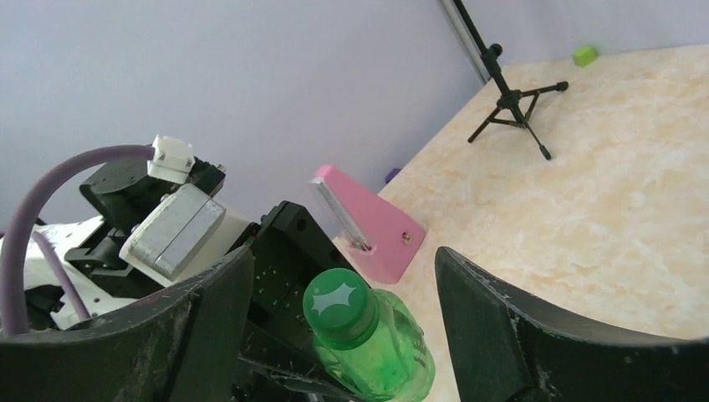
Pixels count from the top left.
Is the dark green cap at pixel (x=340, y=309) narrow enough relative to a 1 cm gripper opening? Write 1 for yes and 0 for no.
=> 0
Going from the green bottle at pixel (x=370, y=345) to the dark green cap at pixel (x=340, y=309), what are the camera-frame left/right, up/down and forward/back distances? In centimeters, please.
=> 1.3 cm to the left, then 2.2 cm up, then 1.7 cm back
